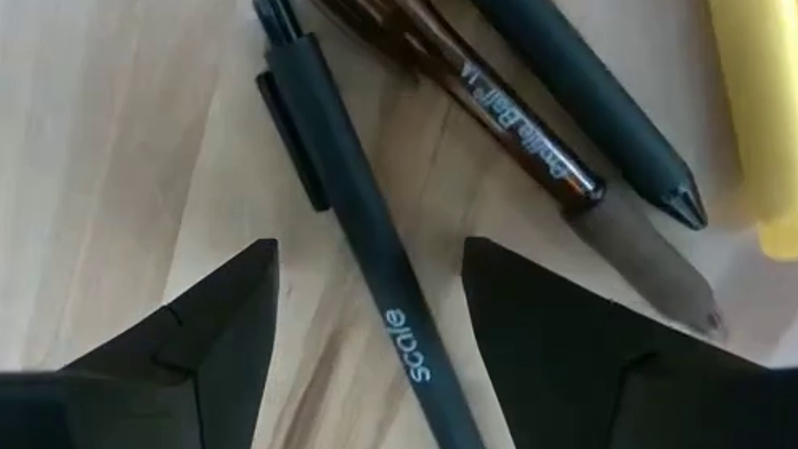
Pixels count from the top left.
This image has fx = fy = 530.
[request] Should the gripper move right or left so that it ends up closer to the brown pen at (456, 58)?
1. left
2. right
[reply] 2
[request] which way from the jaws is the yellow pencil at (761, 69) in the image, right or left?
1. left
2. right
[reply] 2
[request] Looking at the photo, should the gripper move up or down to increase its distance from the yellow pencil at (761, 69)?
1. down
2. up
[reply] 1
